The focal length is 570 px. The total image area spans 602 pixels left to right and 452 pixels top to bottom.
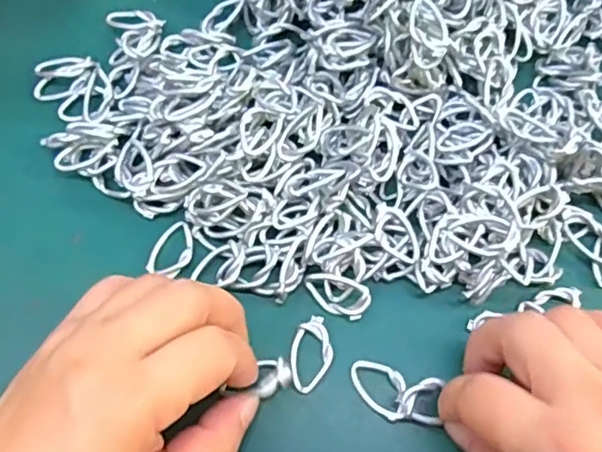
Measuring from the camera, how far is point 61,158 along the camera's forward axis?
30.1 centimetres

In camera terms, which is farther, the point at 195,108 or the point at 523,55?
the point at 523,55

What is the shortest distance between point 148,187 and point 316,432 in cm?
14.0

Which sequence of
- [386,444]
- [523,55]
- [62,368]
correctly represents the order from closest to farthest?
[62,368], [386,444], [523,55]

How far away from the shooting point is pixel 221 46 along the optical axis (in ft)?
1.08

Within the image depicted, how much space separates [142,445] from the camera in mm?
196

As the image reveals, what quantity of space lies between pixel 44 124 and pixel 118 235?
0.08m

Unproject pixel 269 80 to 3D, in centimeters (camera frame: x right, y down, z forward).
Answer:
(-1.6, -7.5, 29.8)

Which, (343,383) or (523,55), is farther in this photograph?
(523,55)

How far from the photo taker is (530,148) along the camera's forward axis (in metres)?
0.28

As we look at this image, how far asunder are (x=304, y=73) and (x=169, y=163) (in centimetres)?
8.5

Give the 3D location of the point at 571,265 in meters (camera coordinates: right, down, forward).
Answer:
(0.137, 0.020, 0.282)

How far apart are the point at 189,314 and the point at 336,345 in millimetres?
78

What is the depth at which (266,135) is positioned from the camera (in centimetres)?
28.5

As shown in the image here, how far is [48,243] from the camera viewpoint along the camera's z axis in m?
0.29

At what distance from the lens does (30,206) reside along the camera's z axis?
298mm

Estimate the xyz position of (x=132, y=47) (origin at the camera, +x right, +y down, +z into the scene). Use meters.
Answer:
(-0.094, -0.100, 0.327)

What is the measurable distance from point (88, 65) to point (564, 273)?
278 millimetres

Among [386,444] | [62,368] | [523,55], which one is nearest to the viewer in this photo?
[62,368]

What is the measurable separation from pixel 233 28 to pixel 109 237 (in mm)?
146

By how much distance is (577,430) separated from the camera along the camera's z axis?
184mm

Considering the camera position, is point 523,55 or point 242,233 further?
point 523,55

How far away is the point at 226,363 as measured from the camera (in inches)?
8.36
